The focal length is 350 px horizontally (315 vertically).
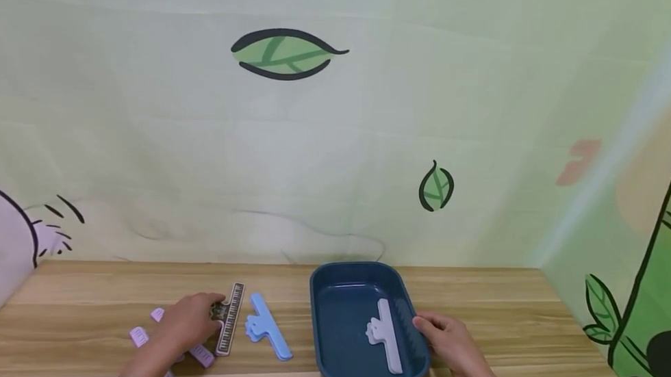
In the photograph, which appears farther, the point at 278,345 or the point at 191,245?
the point at 191,245

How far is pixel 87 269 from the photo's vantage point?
679 mm

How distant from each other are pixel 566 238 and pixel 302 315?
0.531 meters

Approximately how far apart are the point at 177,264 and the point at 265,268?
16.9cm

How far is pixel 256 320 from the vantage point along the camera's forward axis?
57.9 cm

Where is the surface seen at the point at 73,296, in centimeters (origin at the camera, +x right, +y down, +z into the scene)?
(-44.8, 20.8, 62.3)

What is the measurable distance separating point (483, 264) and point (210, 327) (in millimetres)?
547

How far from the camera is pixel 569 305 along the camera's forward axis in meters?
0.667

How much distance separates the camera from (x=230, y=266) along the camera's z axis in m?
0.709

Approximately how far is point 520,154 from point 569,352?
39.2 cm

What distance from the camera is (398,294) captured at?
2.072 feet

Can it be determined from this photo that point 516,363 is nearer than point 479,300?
Yes

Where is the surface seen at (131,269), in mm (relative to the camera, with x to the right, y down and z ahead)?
(-387, 172, 686)

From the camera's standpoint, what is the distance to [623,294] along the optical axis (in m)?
0.559

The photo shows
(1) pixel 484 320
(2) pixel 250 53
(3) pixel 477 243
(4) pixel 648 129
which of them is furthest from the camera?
(3) pixel 477 243

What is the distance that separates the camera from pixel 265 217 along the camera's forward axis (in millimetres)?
623

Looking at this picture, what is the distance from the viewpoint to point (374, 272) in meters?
0.660

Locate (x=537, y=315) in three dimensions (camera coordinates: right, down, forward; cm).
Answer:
(38.6, 27.2, 65.3)

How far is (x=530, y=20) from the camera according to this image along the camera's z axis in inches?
17.31

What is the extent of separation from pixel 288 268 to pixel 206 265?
0.158 meters

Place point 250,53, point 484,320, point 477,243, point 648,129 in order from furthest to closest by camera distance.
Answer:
point 477,243
point 484,320
point 648,129
point 250,53

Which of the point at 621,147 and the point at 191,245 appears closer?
the point at 621,147

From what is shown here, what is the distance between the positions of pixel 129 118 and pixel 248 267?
0.366m
